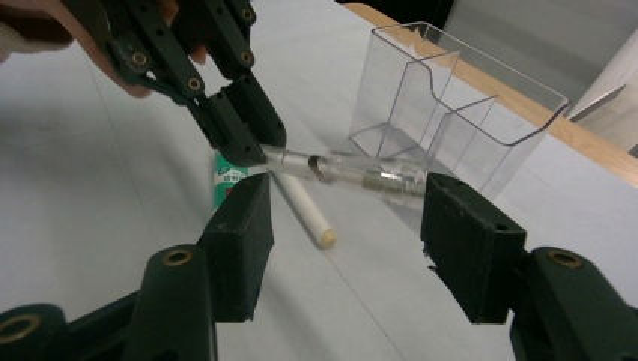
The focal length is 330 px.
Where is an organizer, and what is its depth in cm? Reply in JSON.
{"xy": [453, 113], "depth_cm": 20.2}
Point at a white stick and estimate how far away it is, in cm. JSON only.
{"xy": [309, 212], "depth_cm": 23.0}
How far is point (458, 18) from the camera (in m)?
1.692
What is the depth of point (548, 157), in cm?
32.7
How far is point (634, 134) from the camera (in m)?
1.633
